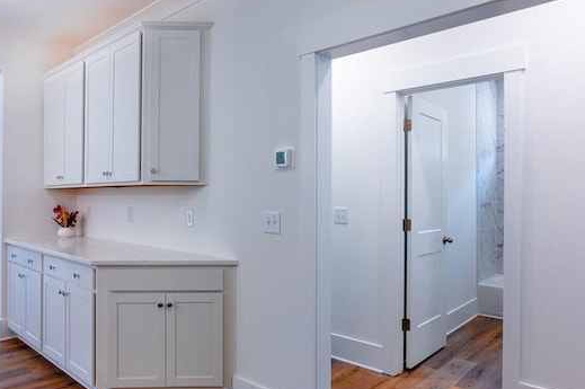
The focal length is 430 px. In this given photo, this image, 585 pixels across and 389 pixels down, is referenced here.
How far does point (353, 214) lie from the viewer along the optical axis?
128 inches

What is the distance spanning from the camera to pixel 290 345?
2275 mm

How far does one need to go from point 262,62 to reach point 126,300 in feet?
5.13

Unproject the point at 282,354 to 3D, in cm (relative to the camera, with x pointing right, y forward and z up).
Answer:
(-6, 231, -85)

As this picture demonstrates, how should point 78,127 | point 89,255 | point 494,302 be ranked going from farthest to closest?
1. point 494,302
2. point 78,127
3. point 89,255

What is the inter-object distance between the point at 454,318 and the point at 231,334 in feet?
8.25

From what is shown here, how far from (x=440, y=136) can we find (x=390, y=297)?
4.61ft

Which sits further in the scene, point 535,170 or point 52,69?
point 52,69

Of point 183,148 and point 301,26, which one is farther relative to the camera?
point 183,148

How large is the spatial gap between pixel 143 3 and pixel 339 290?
2.53 metres

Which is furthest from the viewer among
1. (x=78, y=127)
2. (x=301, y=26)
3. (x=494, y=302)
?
(x=494, y=302)

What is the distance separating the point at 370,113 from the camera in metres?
3.15

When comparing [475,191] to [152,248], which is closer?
[152,248]

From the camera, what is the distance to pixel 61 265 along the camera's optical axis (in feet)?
9.31

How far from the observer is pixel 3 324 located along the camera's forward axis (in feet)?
11.8

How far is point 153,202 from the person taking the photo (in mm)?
3227

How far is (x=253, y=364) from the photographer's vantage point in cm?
245

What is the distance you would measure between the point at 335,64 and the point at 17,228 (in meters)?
3.02

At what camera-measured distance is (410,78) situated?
2960 mm

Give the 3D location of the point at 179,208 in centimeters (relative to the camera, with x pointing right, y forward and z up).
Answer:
(-78, 299, -9)

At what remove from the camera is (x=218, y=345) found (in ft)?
8.18

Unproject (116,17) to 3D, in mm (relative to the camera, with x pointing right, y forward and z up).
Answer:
(-1345, 3280, 1353)

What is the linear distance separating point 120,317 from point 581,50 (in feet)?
9.45
